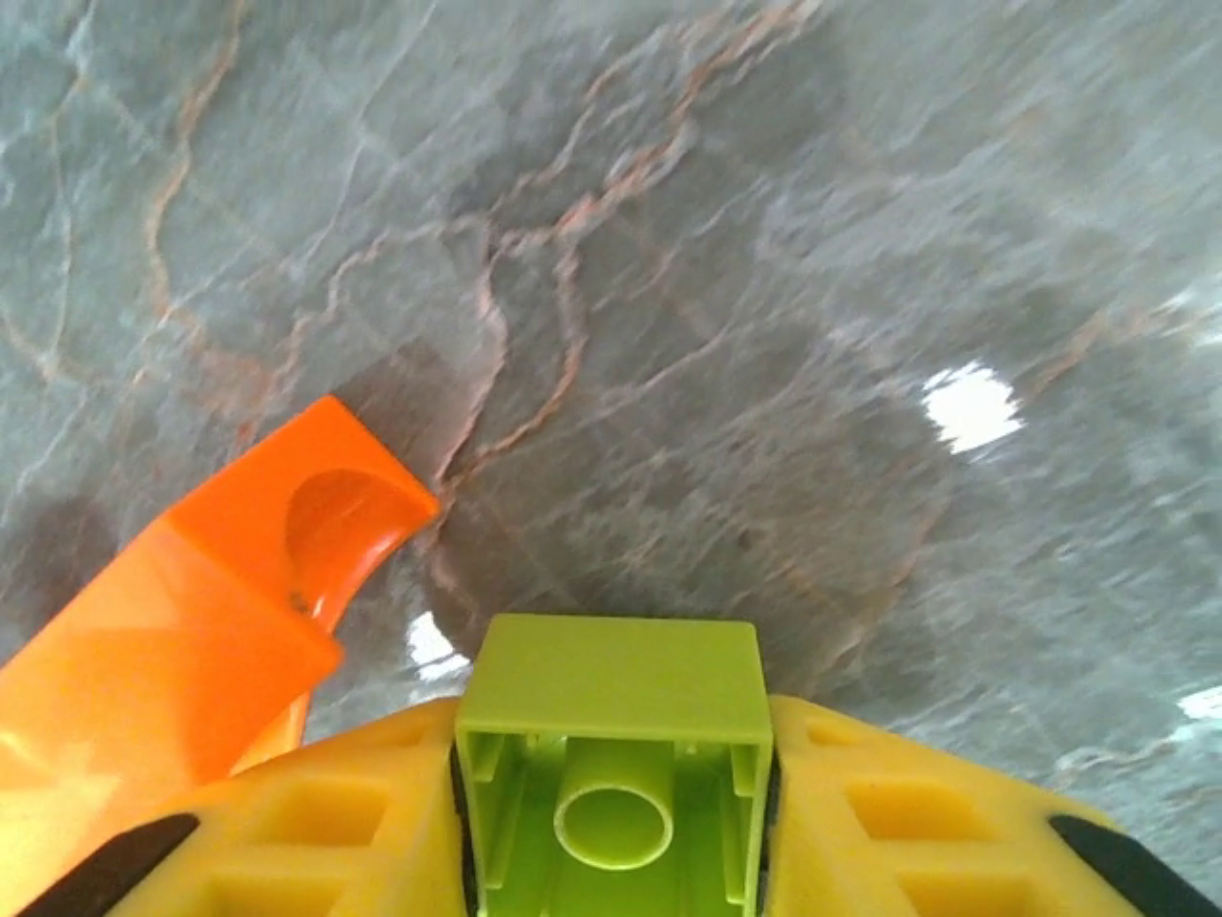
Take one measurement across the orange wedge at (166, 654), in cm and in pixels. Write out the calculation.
True size ~ 2.1 cm
Edge pixels: (95, 580), (254, 744)
Size in pixels = sqrt((254 - 95)**2 + (744 - 580)**2) = 228 px
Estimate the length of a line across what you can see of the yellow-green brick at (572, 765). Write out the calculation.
True size ~ 3.2 cm
Edge pixels: (461, 765), (770, 765)
Size in pixels = 770 - 461 = 309 px
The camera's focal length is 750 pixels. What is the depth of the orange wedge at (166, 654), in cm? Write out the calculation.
Depth = focal length * true size / size in pixels = 750 * 2.1 / 228 = 6.9 cm
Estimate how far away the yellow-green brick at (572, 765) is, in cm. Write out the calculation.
Depth = focal length * true size / size in pixels = 750 * 3.2 / 309 = 7.8 cm
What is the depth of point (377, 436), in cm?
8.9
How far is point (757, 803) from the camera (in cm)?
7.7
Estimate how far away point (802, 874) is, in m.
0.068
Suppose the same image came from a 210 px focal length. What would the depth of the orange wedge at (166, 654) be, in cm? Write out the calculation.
Depth = focal length * true size / size in pixels = 210 * 2.1 / 228 = 1.9 cm
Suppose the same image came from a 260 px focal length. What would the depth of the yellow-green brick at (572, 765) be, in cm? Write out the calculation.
Depth = focal length * true size / size in pixels = 260 * 3.2 / 309 = 2.7 cm
